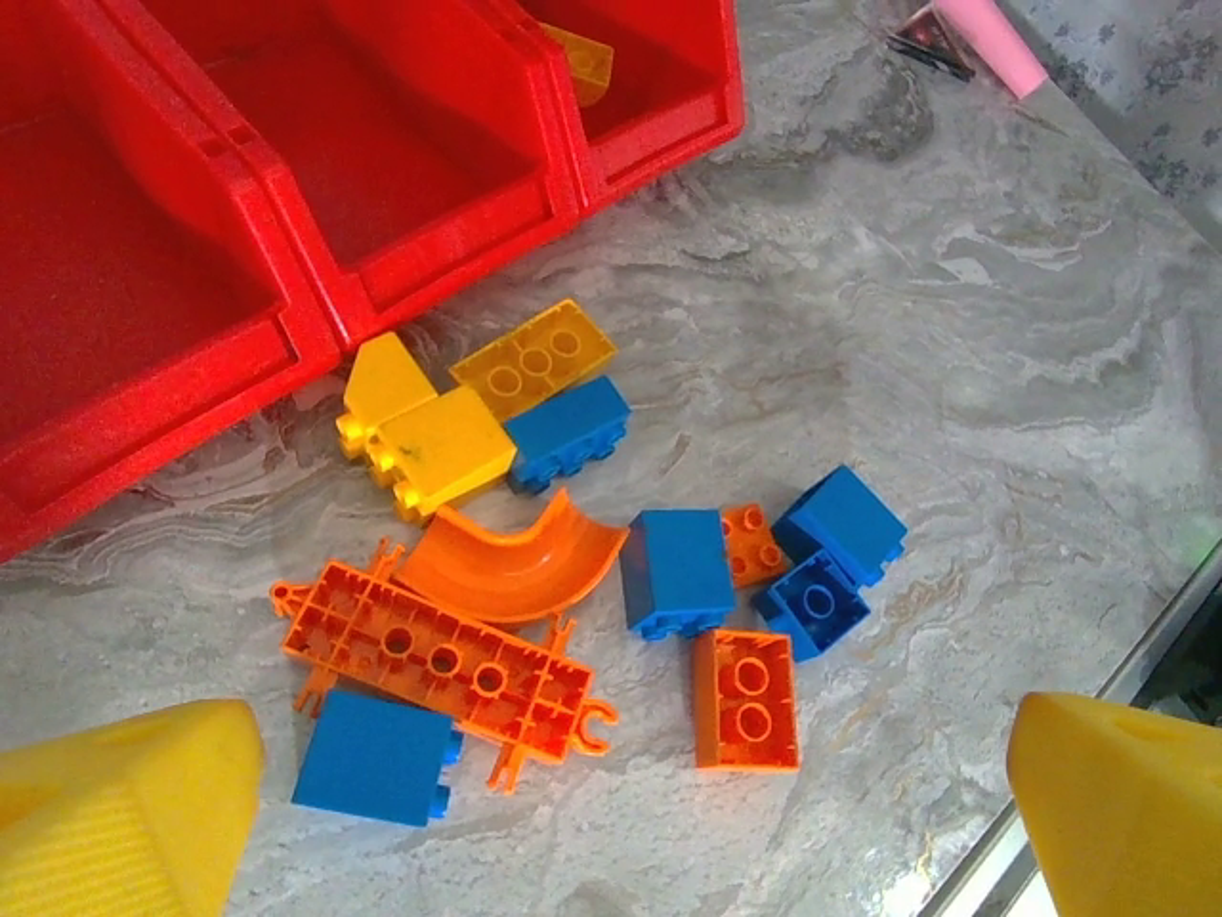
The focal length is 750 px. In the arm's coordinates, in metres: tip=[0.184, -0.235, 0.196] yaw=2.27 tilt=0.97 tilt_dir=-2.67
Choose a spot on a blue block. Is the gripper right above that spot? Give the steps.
Blue block: pixel (379, 753)
Spot straight below the gripper: (465, 810)
Gap right in the image ≈ -0.030 m
Gap up in the image ≈ 0.014 m
Image right, in the arm's axes = (cos(yaw), sin(yaw)) = (cos(2.27), sin(2.27)) = (-0.644, 0.765)
Image up, in the arm's axes = (-sin(yaw), cos(yaw)) = (-0.765, -0.644)
Move = gap right · image right + gap up · image up = -0.030 · (-0.644, 0.765) + 0.014 · (-0.765, -0.644) = (0.009, -0.032) m
Target = tip + move = (0.184, -0.235) + (0.009, -0.032) = (0.193, -0.267) m
Distance to move = √(0.009² + (-0.032)²) = 0.033 m
Lined up (within 0.02 m)? 0.033 ≥ 0.02, so no
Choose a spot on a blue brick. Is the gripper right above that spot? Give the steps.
Blue brick: pixel (579, 425)
Spot straight below the gripper: (465, 810)
Gap right in the image ≈ 0.026 m
Gap up in the image ≈ 0.131 m
Image right, in the arm's axes = (cos(yaw), sin(yaw)) = (cos(2.27), sin(2.27)) = (-0.644, 0.765)
Image up, in the arm's axes = (-sin(yaw), cos(yaw)) = (-0.765, -0.644)
Move = gap right · image right + gap up · image up = 0.026 · (-0.644, 0.765) + 0.131 · (-0.765, -0.644) = (-0.117, -0.064) m
Target = tip + move = (0.184, -0.235) + (-0.117, -0.064) = (0.067, -0.299) m
Distance to move = √((-0.117)² + (-0.064)²) = 0.133 m
Lined up (within 0.02 m)? 0.133 ≥ 0.02, so no
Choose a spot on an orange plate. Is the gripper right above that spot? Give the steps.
Orange plate: pixel (516, 577)
Spot straight below the gripper: (465, 810)
Gap right in the image ≈ 0.010 m
Gap up in the image ≈ 0.077 m
Image right, in the arm's axes = (cos(yaw), sin(yaw)) = (cos(2.27), sin(2.27)) = (-0.644, 0.765)
Image up, in the arm's axes = (-sin(yaw), cos(yaw)) = (-0.765, -0.644)
Move = gap right · image right + gap up · image up = 0.010 · (-0.644, 0.765) + 0.077 · (-0.765, -0.644) = (-0.065, -0.042) m
Target = tip + move = (0.184, -0.235) + (-0.065, -0.042) = (0.119, -0.277) m
Distance to move = √((-0.065)² + (-0.042)²) = 0.077 m
Lined up (within 0.02 m)? 0.077 ≥ 0.02, so no
